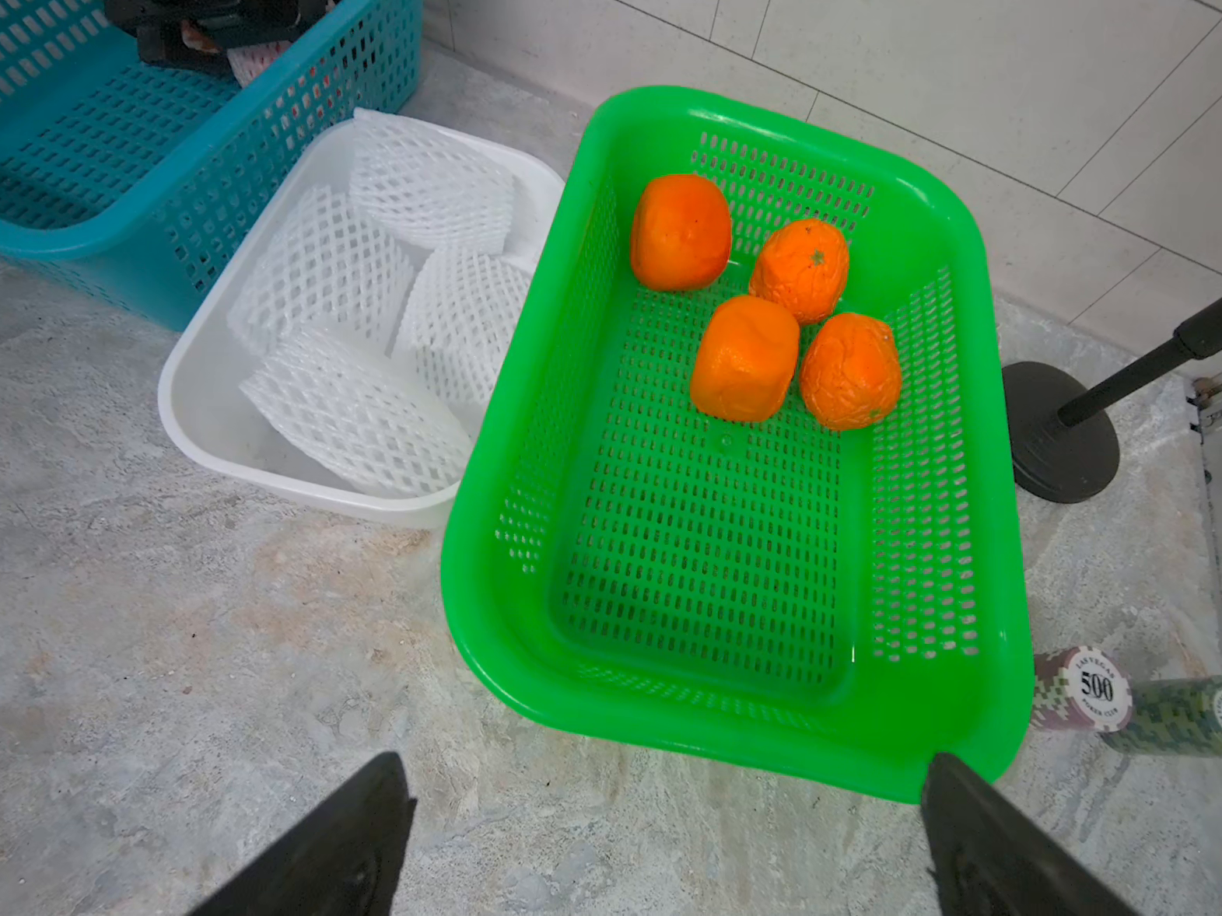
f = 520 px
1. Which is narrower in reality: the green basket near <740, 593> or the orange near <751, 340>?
The orange
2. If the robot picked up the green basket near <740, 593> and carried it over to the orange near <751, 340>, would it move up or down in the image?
Up
